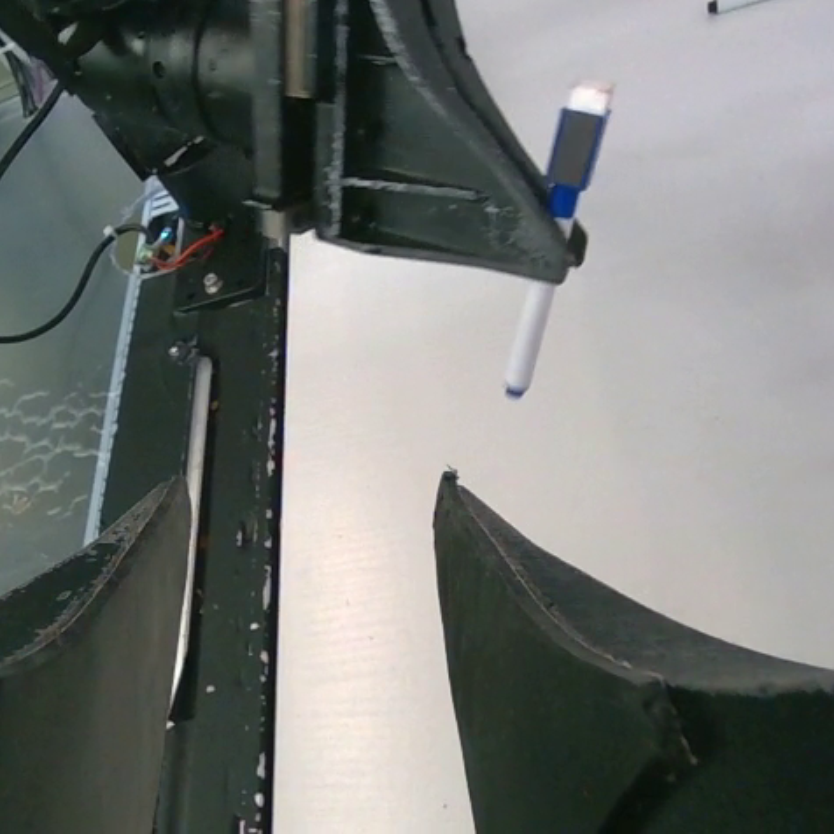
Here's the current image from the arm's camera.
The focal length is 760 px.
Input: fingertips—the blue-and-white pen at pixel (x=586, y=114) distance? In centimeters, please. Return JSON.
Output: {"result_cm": 14.8}
